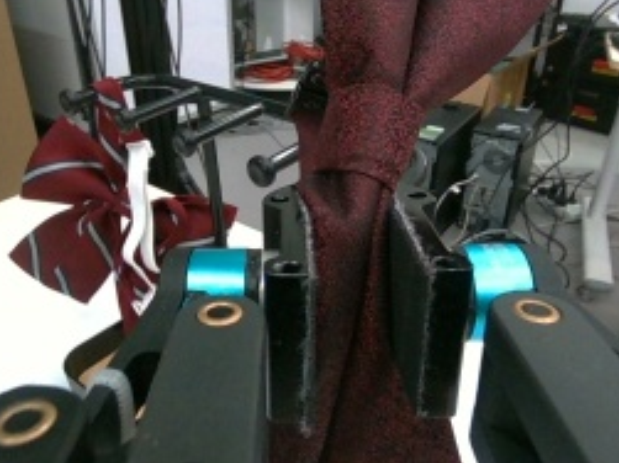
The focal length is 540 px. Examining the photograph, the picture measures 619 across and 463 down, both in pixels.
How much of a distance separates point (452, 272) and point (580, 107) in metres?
2.88

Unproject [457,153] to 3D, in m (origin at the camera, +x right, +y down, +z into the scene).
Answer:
(0.440, -0.234, 1.613)

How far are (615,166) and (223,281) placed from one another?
1.78m

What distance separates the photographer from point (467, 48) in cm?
10.5

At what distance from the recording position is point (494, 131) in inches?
63.55

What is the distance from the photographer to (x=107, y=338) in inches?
13.81

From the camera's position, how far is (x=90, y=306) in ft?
1.37

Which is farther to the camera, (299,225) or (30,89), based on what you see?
(30,89)

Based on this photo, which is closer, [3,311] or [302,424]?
[302,424]

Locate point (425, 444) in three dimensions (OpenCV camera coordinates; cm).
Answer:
(2.1, 3.9, 10.0)

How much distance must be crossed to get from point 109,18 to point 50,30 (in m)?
0.88

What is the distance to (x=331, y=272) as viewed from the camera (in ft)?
0.31

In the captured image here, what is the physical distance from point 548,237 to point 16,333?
5.463 feet

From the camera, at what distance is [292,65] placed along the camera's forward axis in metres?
2.80

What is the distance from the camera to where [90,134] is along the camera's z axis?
12.46 inches

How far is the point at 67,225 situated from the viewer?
0.34 m

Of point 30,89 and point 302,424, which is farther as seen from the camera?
point 30,89

